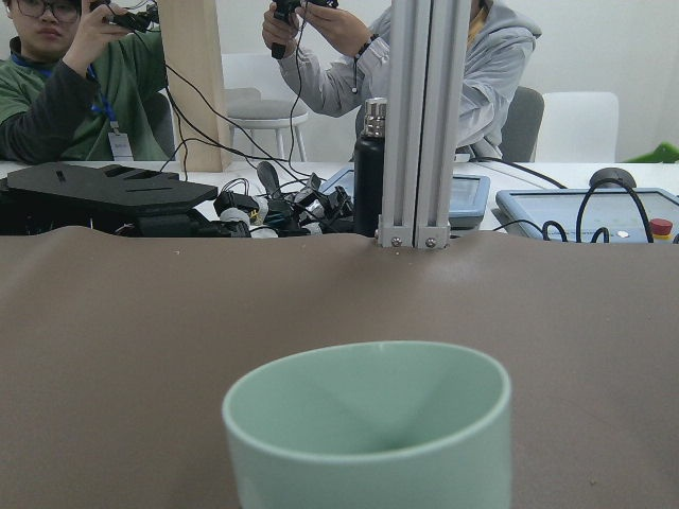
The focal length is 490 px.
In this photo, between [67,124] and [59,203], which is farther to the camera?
[67,124]

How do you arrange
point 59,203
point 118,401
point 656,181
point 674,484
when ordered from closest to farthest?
point 674,484 → point 118,401 → point 59,203 → point 656,181

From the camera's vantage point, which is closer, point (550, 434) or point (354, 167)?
point (550, 434)

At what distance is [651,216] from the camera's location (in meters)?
0.754

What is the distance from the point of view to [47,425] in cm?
27.6

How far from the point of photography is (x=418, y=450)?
123 mm

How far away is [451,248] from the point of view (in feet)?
1.551

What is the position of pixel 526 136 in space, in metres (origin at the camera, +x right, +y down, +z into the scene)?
(0.537, -0.349, 1.419)

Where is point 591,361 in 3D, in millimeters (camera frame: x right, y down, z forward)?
(166, 68, 325)

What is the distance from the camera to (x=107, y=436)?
26.9 centimetres

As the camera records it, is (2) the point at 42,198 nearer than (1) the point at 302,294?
No

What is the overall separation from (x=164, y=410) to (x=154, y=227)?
274mm

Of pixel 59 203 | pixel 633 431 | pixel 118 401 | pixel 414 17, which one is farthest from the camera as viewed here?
pixel 59 203

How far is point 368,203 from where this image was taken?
1.875ft

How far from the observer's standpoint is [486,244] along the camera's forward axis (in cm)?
48.1

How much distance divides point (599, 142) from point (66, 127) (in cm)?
191.0

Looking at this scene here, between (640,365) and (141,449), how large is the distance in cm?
30.9

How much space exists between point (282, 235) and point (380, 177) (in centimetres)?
20.2

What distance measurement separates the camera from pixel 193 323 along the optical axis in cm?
36.7

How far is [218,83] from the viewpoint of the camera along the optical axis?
1036 mm

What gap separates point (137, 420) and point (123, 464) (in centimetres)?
3.1

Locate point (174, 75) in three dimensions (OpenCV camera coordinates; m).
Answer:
(-0.336, -0.369, 1.002)

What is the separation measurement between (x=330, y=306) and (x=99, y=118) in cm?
110.1
